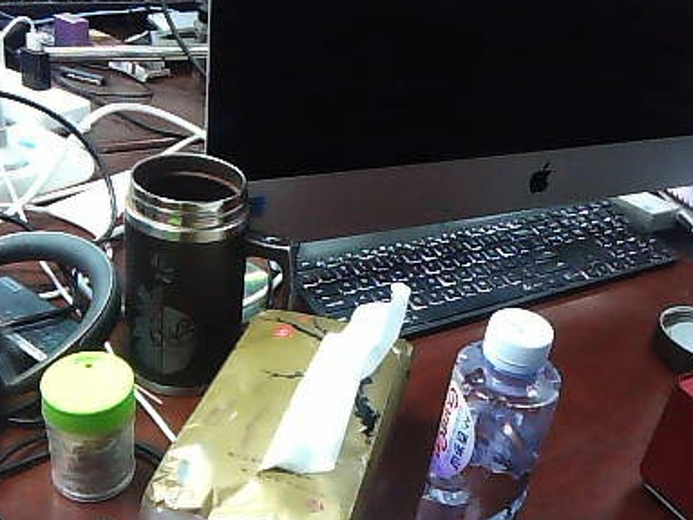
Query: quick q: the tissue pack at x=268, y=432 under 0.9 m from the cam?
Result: Yes
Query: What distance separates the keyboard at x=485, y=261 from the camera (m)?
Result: The depth is 0.802 m.
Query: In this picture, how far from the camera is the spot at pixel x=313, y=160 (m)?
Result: I'd say 0.639 m.
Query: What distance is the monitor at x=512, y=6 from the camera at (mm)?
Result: It's about 648 mm away.
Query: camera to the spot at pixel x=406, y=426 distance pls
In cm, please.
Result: I'd estimate 59.8 cm.
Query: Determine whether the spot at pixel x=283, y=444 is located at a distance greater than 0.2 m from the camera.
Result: Yes
